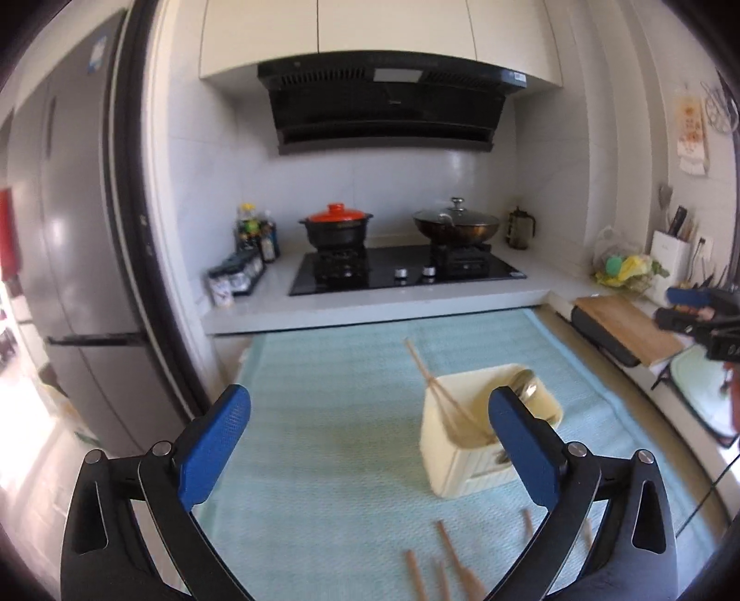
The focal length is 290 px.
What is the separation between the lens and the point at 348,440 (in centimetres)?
41.7

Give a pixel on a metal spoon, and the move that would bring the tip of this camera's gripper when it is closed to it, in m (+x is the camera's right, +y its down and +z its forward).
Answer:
[525, 386], offset (0.222, 0.078, 0.218)

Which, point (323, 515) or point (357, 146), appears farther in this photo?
point (357, 146)

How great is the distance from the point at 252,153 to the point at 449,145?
808 mm

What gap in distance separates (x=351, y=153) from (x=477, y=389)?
1.035 m

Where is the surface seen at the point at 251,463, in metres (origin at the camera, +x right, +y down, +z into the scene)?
(-0.180, 0.244, 0.370)

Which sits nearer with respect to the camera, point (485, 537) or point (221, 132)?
point (485, 537)

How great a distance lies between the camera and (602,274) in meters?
0.743

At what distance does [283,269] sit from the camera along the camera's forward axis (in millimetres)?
1000

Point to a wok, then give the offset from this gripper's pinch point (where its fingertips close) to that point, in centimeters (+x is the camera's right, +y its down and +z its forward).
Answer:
(456, 227), offset (27.0, -27.6, 69.0)

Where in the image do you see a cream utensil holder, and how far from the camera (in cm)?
[462, 455], 25.8 cm

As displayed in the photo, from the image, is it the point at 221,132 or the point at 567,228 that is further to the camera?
the point at 567,228

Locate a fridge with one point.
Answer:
[69, 277]

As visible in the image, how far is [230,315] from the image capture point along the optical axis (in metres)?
0.697

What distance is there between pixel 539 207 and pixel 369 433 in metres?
1.115

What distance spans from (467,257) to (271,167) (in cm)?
85.5

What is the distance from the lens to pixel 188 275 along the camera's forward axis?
2.104ft

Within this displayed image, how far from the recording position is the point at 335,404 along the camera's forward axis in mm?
491

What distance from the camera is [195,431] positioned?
73mm

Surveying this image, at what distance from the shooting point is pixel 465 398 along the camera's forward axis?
1.223 ft

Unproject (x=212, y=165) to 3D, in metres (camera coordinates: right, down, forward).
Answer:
(-0.510, -0.461, 0.754)

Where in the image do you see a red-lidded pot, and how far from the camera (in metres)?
(337, 227), 0.851 metres

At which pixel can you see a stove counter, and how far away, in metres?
(370, 304), 0.715 metres
